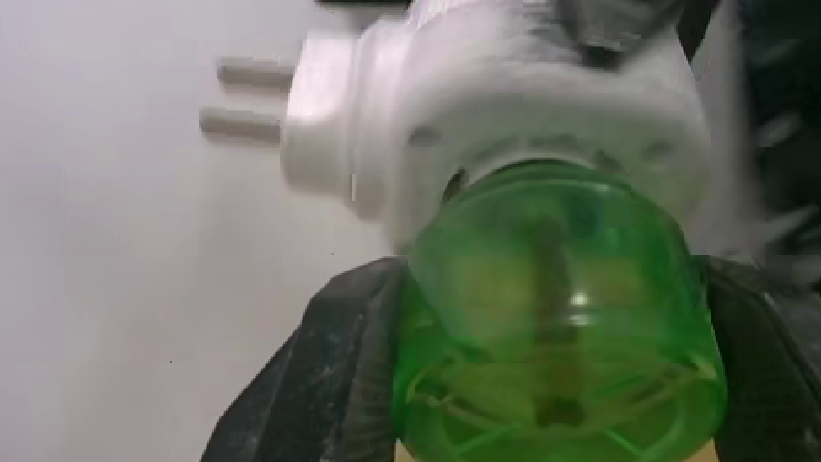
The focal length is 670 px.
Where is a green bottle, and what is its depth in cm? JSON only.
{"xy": [548, 333], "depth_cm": 7.1}
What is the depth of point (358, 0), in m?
0.18
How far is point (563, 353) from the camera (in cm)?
7.3
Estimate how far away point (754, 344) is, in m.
0.07
